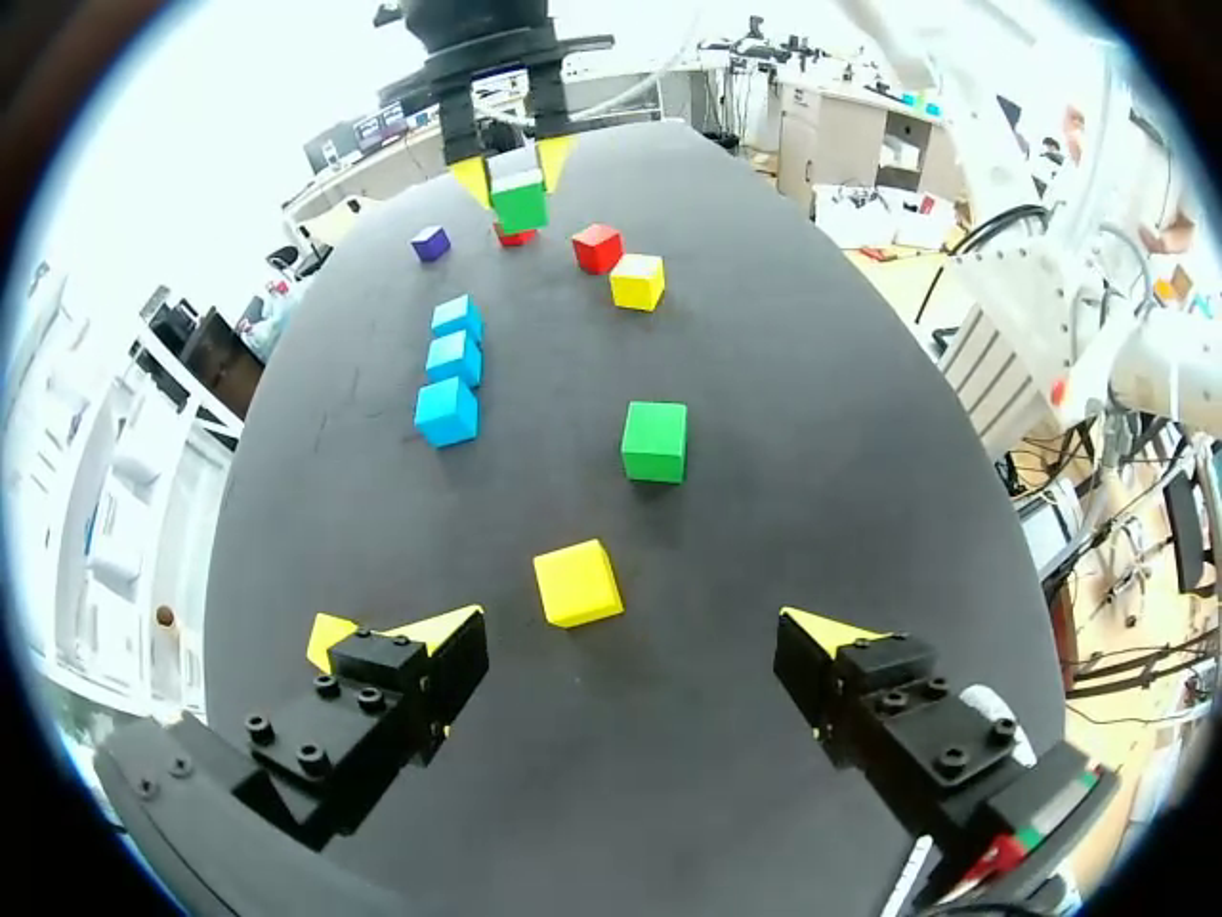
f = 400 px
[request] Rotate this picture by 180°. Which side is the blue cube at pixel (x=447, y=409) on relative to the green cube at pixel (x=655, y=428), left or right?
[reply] right
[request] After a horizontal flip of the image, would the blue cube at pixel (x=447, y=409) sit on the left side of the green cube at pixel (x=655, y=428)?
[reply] no
